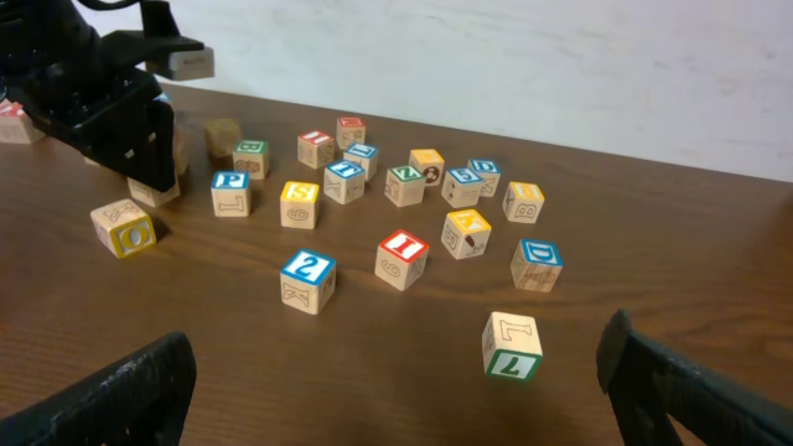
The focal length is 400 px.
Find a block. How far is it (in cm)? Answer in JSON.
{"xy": [403, 249], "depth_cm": 31.1}
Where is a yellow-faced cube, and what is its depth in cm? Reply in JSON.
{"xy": [524, 198], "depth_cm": 40.1}
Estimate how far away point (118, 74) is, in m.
0.28
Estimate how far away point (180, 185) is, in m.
0.40
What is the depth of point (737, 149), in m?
0.58
